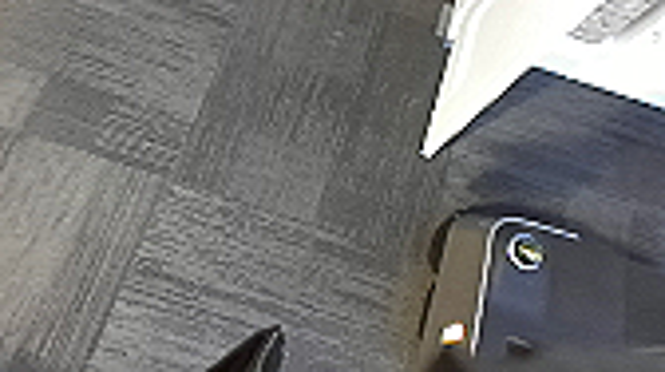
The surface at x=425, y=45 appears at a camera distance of 95.2 centimeters.
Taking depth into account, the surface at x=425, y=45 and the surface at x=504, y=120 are 29.0 centimeters apart.
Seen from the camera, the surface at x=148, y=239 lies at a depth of 75.2 centimeters.
